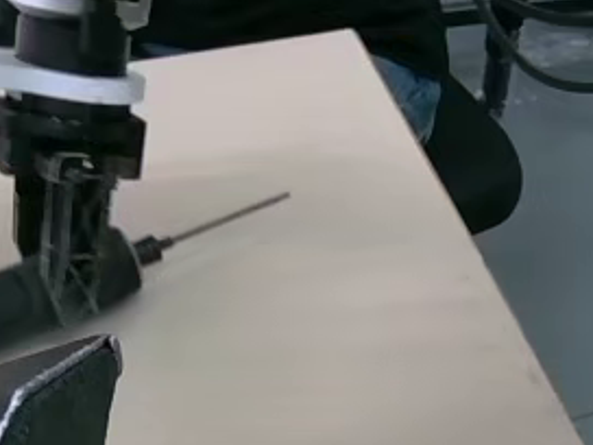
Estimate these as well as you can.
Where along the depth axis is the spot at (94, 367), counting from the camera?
approximately 93 mm
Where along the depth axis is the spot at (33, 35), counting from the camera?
approximately 377 mm
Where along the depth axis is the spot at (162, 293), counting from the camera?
approximately 445 mm
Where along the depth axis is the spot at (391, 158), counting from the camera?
approximately 528 mm
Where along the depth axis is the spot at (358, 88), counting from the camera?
approximately 601 mm
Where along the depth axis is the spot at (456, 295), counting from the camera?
approximately 427 mm
